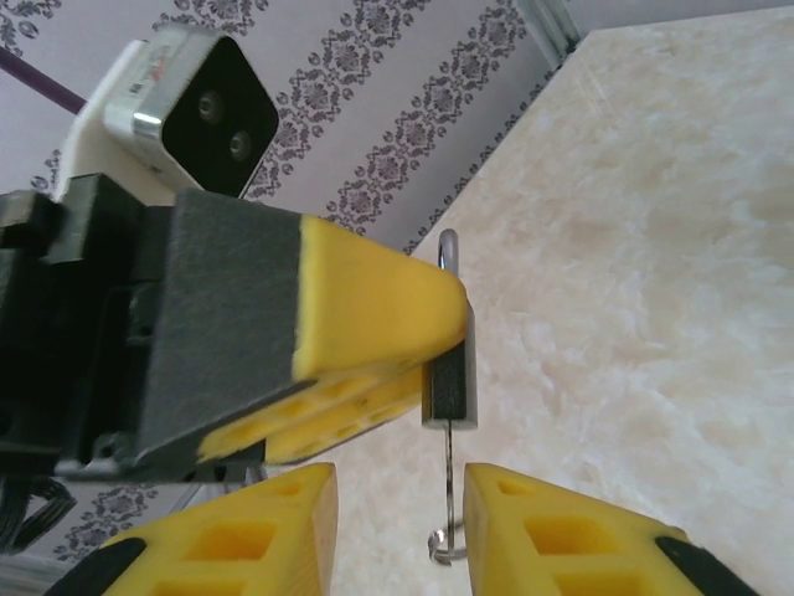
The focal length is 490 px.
Quick check: fingertips to the padlock @ (449, 381), along the approach axis, how far? -> 1.9 cm.
The gripper should point straight at the padlock @ (449, 381). How far must it move in each in-plane direction? -> Right by 1.1 cm, up by 1.1 cm.
